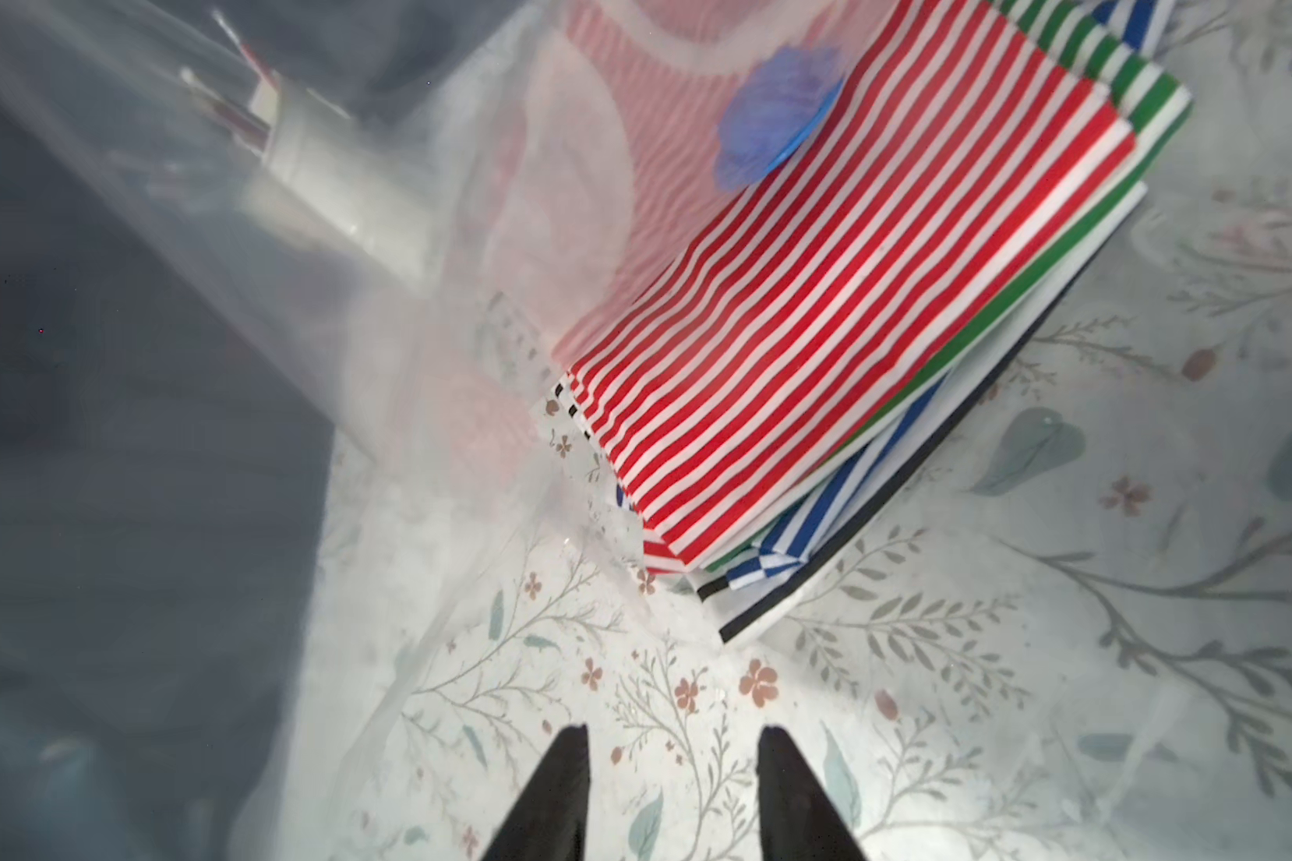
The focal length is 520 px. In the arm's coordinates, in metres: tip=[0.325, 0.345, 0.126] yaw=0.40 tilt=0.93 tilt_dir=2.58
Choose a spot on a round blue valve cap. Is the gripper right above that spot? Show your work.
Round blue valve cap: at (768, 114)
Going straight down, the gripper lands at: (878, 688)
Offset right in the image ≈ -0.007 m
Offset up in the image ≈ 0.191 m
Image right, in the arm's axes = (cos(yaw), sin(yaw)) = (cos(0.40), sin(0.40)) = (0.921, 0.389)
Image up, in the arm's axes = (-sin(yaw), cos(yaw)) = (-0.389, 0.921)
Move = offset right × image right + offset up × image up = -0.007 × (0.921, 0.389) + 0.191 × (-0.389, 0.921) = (-0.081, 0.173) m
New position = tip + move = (0.325, 0.345) + (-0.081, 0.173) = (0.244, 0.518) m
Distance to move = √((-0.081)² + 0.173²) = 0.191 m
Lined up (within 0.02 m)? 0.191 ≥ 0.02, so no
